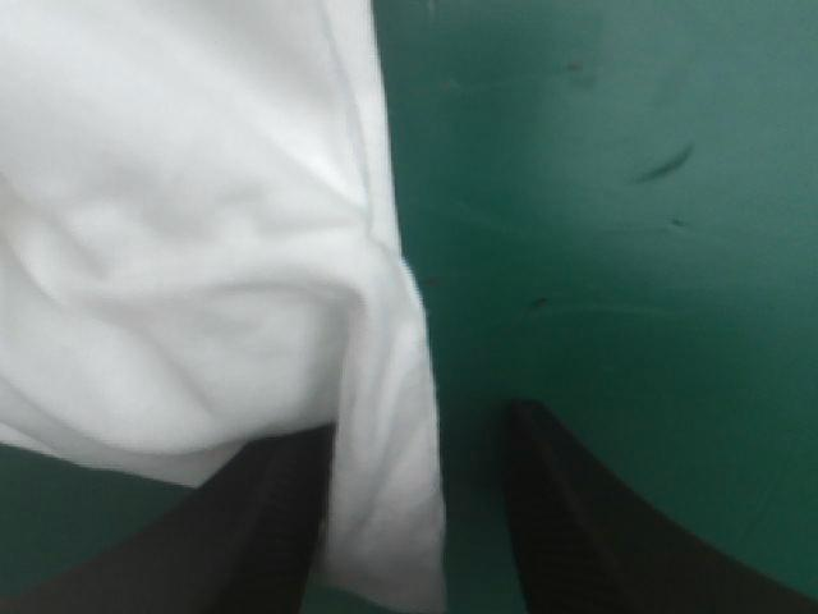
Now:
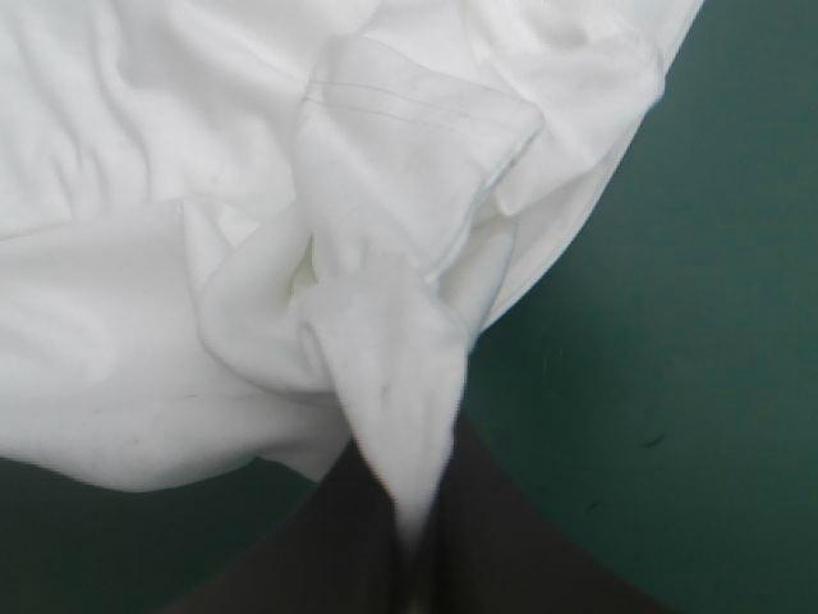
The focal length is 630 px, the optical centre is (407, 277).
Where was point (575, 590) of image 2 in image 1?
on the gripper
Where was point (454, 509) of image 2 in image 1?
on the gripper
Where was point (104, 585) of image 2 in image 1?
out of view
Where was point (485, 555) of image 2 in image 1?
on the gripper
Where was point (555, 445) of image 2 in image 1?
[472, 194]
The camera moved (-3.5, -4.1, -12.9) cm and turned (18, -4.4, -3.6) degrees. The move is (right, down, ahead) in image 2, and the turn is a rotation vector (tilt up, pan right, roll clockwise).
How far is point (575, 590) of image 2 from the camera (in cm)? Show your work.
Same point in image 1: it moves with the camera, so can't triangulate
Depth by eye ≈ 6.3 cm
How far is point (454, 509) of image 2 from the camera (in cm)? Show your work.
Same point in image 1: it moves with the camera, so can't triangulate
Depth by eye ≈ 8.3 cm
